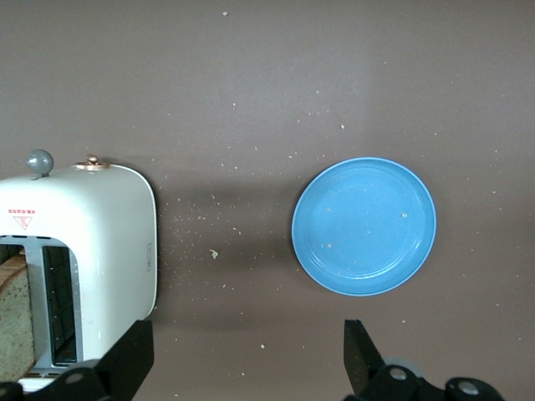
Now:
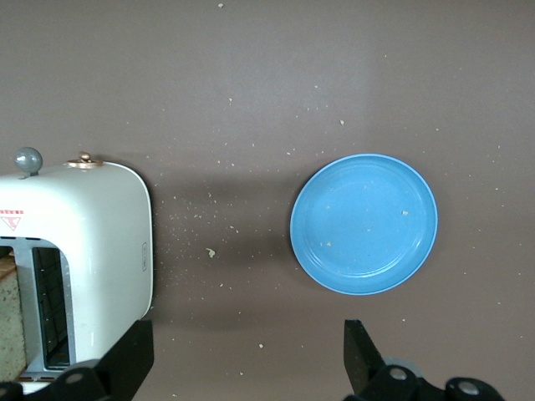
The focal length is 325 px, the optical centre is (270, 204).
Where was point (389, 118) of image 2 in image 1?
[389, 122]
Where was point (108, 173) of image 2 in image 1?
[114, 175]
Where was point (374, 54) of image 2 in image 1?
[374, 61]
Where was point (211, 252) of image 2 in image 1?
[214, 253]
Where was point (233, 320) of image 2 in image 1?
[235, 320]
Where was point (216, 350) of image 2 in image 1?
[218, 350]
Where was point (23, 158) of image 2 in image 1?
[35, 160]
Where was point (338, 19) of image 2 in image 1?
[338, 27]
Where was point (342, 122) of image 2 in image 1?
[342, 126]
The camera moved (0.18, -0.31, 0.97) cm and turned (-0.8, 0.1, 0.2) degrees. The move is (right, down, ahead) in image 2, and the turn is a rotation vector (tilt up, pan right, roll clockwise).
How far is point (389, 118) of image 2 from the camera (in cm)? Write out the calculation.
In image 1: (389, 122)
Lens distortion: small
Corrected for the turn = (389, 122) rotated by (0.8, -0.1, -0.2) degrees = (388, 117)
Parallax in x = 388 - 389 = -1 px, too small to triangulate
Depth by eye: about 42.8 cm
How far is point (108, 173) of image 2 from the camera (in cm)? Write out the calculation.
In image 1: (114, 175)
Lens distortion: small
Corrected for the turn = (114, 175) rotated by (0.8, -0.1, -0.2) degrees = (113, 171)
Parallax in x = 113 - 108 = 5 px, too small to triangulate
Depth by eye: about 37.6 cm
